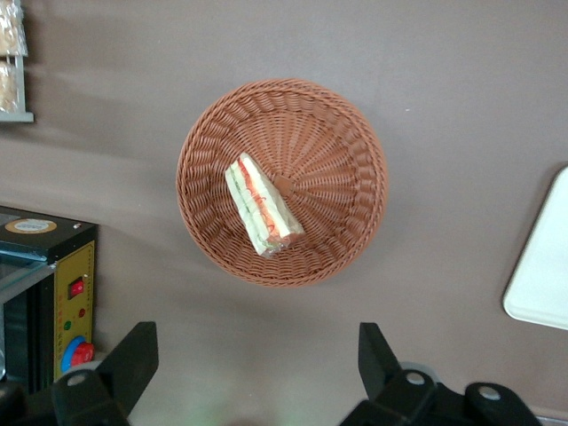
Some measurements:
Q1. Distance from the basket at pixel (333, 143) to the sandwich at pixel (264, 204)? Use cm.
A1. 14.4 cm.

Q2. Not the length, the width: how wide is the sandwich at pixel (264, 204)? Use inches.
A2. 2.5 in.

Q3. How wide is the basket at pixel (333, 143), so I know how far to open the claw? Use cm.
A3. 29.1 cm.

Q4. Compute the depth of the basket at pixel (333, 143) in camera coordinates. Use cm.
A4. 49.9 cm.

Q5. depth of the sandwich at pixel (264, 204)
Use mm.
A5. 442 mm.

